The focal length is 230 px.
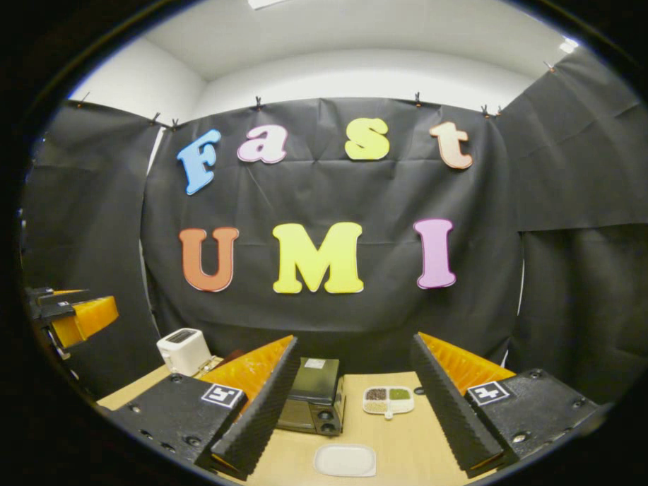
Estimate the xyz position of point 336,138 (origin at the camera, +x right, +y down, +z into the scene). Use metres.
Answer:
(0.044, -0.533, 0.912)

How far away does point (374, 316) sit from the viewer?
2.639 ft

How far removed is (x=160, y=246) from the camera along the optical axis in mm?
840

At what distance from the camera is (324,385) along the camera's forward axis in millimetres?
439

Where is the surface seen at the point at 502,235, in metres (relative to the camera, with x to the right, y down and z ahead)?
(0.770, -0.041, 0.760)

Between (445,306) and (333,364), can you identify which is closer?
(333,364)

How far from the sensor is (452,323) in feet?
2.541

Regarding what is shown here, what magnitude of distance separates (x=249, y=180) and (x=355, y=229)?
1.721 feet

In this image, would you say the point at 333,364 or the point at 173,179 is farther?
the point at 173,179

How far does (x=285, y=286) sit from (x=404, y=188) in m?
0.657

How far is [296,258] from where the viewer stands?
88.3 cm

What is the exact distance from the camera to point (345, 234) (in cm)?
87.3

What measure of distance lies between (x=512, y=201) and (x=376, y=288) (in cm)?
78.9

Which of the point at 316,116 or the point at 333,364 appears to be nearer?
the point at 333,364

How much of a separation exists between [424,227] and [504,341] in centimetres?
75.0

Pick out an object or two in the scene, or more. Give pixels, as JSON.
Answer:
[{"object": "white rounded-rectangular plate", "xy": [345, 460]}]

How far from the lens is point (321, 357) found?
80.4cm

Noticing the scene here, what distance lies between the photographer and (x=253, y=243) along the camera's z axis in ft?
2.942
